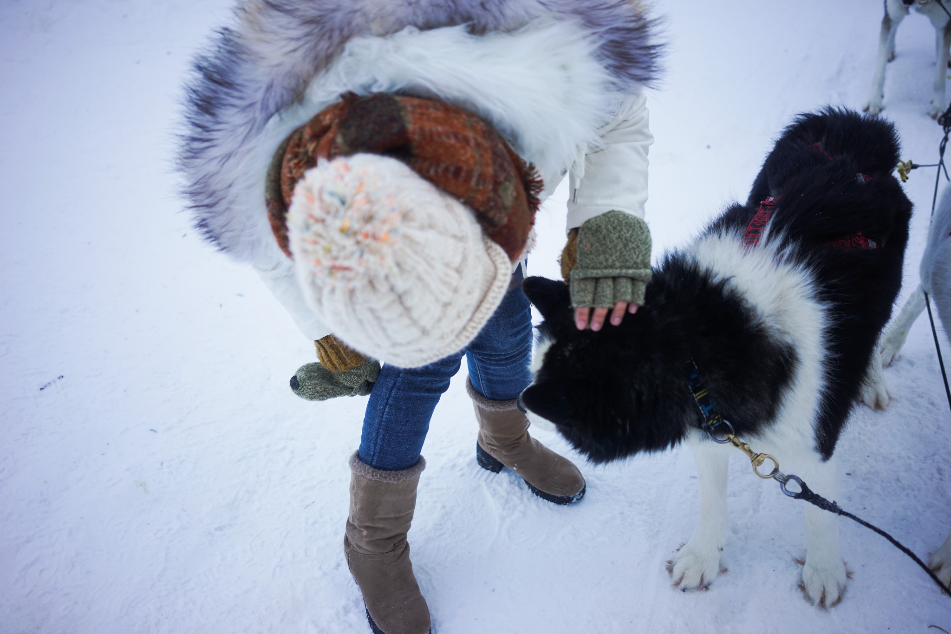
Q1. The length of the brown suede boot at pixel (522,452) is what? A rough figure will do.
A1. Approximately 336 millimeters.

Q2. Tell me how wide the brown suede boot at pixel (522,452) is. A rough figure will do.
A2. Approximately 108 millimeters.

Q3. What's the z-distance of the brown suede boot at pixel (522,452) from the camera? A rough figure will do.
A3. Approximately 1165 millimeters.

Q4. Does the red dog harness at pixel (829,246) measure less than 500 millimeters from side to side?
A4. Yes.

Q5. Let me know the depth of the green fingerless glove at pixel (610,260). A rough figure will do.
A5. Approximately 749 millimeters.

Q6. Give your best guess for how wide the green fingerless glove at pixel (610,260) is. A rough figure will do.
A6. Approximately 106 millimeters.

